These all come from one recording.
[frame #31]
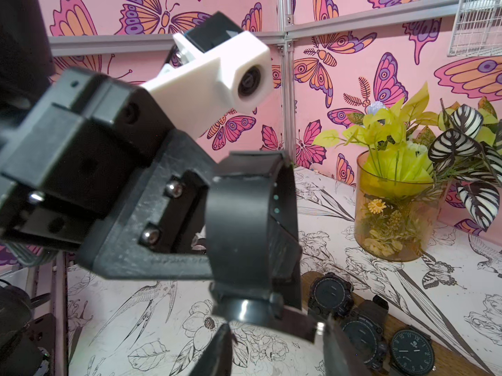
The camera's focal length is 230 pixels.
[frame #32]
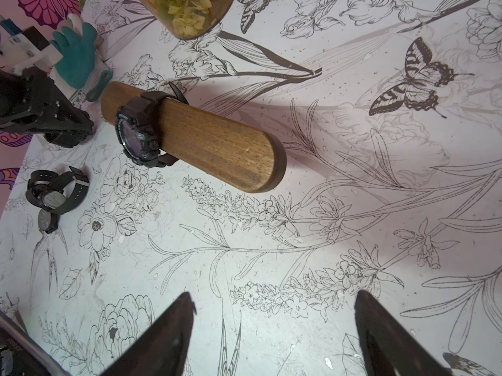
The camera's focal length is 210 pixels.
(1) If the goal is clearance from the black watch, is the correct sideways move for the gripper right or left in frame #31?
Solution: Left.
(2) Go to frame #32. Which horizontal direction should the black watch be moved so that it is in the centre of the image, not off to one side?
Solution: Right.
